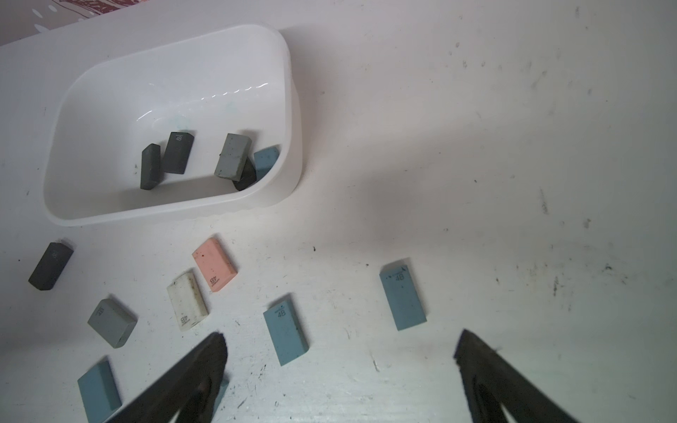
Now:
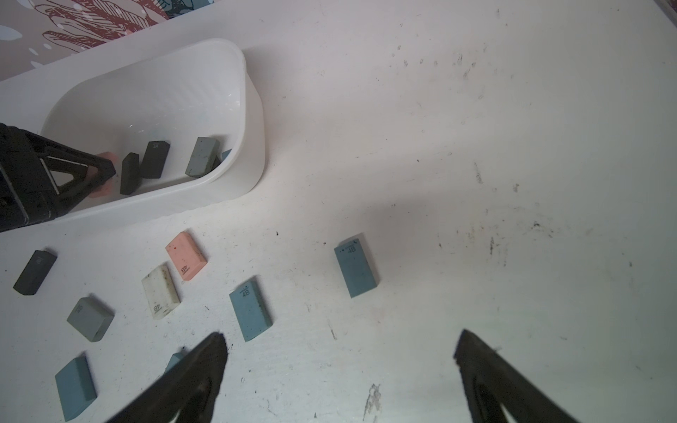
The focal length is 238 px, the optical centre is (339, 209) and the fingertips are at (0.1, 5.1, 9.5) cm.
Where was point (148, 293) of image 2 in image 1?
[175, 302]
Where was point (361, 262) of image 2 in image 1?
[410, 292]
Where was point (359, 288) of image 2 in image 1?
[408, 321]
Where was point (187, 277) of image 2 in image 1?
[216, 288]
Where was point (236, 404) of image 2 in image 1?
out of view
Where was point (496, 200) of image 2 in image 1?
[563, 235]
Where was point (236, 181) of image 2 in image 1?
[272, 190]
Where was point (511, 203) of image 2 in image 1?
[581, 240]
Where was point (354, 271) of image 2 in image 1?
[402, 302]
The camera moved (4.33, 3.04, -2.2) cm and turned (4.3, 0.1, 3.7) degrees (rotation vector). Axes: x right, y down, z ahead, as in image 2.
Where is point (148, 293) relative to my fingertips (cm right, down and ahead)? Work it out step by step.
Match in image 1: (175, 302)
Lens distortion: small
With the camera's turn undone = (175, 302) rotated by (-4.3, -0.1, -3.7) degrees = (176, 334)
Parallax in y = 334 - 293 = 41 px
Pixels from centre = 334 - 209 = 125 px
Depth = (focal length * move down - pixels from centre * move ahead) / parallax = (238 * 3.04 - 125 * (-2.2)) / 41 = (723.52 - (-275)) / 41 = 998.52 / 41 = 24.4 cm
Right of the camera: about -19.7 cm
Down from the camera: about 8.1 cm
From the fingertips = (right, down, depth) - fingertips = (-19.7, 8.1, 24.4) - (0.1, 5.1, 9.5) = (-19.8, 3.0, 14.9) cm
Between the fingers? no
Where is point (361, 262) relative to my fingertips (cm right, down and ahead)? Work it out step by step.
Match in image 1: (410, 292)
Lens distortion: small
With the camera's turn undone = (410, 292) rotated by (-4.3, -0.1, -3.7) degrees = (418, 308)
Parallax in x = 418 - 361 = 57 px
Pixels from centre = 418 - 339 = 79 px
Depth = (focal length * move right - pixels from centre * move ahead) / parallax = (238 * 4.33 - 79 * (-2.2)) / 57 = (1030.54 - (-173.8)) / 57 = 1204.34 / 57 = 21.1 cm
Right of the camera: about 2.0 cm
Down from the camera: about 4.4 cm
From the fingertips = (right, down, depth) - fingertips = (2.0, 4.4, 21.1) - (0.1, 5.1, 9.5) = (1.9, -0.7, 11.6) cm
Between the fingers? no
